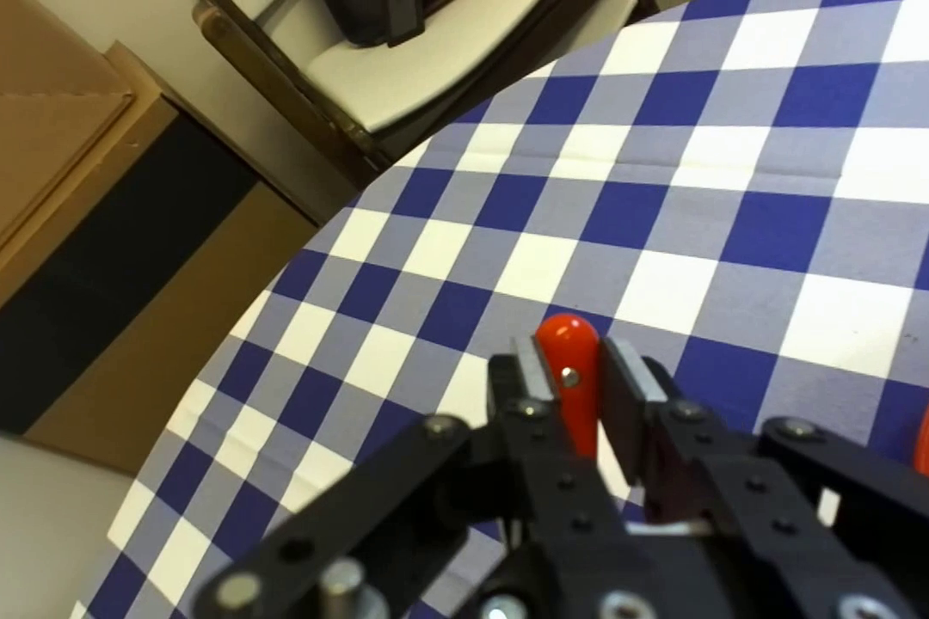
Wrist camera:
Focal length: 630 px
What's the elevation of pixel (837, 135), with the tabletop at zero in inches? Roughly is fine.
It's 0 inches up.
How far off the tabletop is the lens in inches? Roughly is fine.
The camera is at 12 inches.
